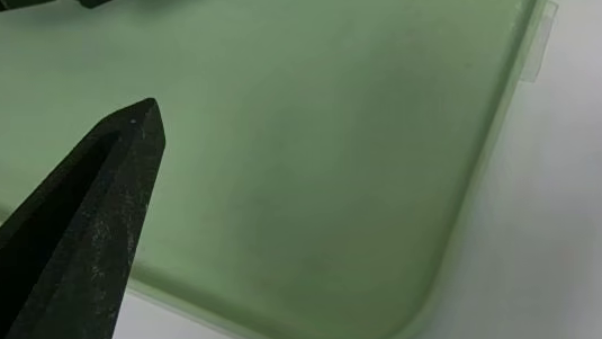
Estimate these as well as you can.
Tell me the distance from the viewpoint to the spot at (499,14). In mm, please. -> Approx. 245mm
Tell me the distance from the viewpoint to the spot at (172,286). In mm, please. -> Approx. 249mm
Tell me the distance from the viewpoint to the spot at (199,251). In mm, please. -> Approx. 250mm
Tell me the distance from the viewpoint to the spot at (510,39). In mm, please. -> Approx. 242mm
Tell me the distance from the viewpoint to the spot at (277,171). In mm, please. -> Approx. 250mm
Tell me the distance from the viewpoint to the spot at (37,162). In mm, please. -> Approx. 276mm
